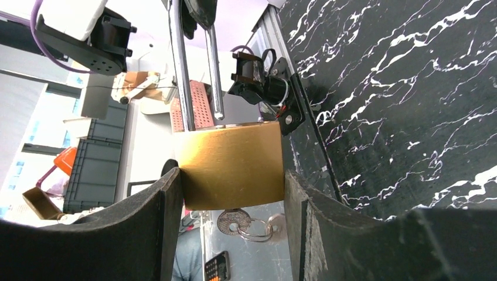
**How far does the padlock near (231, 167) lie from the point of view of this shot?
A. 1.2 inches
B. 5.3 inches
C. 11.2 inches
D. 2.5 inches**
B

